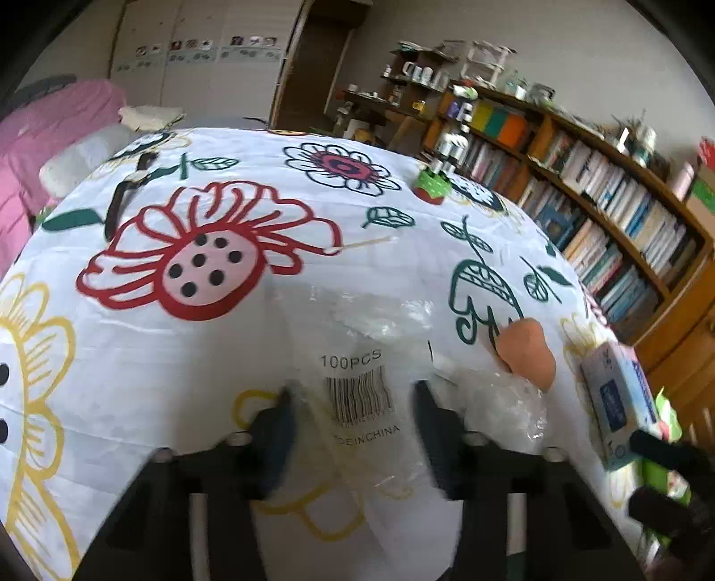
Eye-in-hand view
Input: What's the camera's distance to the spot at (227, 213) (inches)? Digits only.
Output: 7.5
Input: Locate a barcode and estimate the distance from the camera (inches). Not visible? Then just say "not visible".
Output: (361, 397), 5.3 inches
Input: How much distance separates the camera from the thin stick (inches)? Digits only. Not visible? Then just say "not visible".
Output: 8.6
